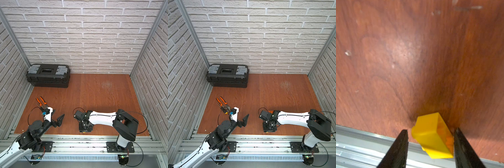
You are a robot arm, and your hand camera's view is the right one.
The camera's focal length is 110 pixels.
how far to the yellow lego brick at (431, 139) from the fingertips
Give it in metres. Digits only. 0.018
